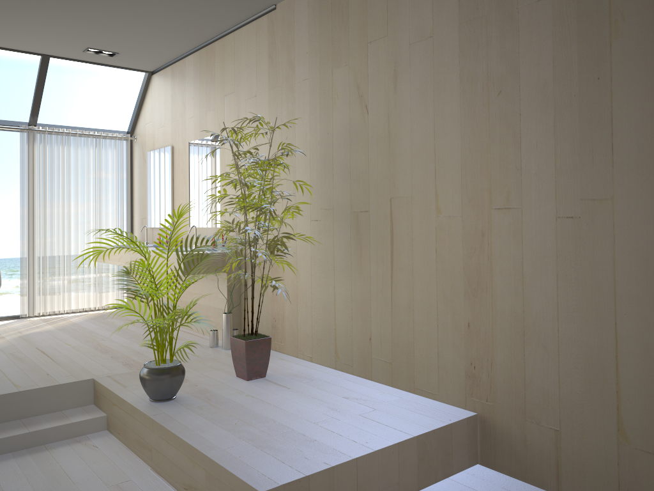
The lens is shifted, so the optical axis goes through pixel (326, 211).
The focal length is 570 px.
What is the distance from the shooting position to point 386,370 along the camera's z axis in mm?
3536

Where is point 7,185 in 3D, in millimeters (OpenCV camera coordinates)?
(-8470, -685, 15011)

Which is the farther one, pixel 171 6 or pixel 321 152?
pixel 171 6

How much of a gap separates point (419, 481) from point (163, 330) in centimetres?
152

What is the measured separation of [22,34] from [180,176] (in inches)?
75.4

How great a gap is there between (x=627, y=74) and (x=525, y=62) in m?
0.51

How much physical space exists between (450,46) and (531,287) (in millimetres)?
1378

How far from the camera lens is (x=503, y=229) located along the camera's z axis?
288 centimetres

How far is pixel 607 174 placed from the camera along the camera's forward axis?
2477 mm

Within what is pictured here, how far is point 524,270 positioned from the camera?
279 centimetres

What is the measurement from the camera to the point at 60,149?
6387mm

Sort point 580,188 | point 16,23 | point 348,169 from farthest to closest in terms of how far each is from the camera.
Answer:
1. point 16,23
2. point 348,169
3. point 580,188

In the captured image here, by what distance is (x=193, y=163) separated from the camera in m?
5.66

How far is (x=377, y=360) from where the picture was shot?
360 cm

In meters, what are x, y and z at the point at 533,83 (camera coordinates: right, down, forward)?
(1.01, -0.62, 2.75)

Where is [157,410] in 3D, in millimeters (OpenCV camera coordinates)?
(-929, 1091, 3099)

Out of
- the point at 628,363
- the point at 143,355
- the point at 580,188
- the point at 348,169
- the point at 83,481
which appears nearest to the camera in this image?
the point at 628,363

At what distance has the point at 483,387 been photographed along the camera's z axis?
2973 millimetres

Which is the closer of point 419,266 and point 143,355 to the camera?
point 419,266

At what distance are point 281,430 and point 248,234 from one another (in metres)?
1.36

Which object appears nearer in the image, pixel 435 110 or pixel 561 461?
pixel 561 461

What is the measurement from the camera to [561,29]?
2.64 metres

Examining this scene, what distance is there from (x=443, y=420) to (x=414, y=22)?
2240mm
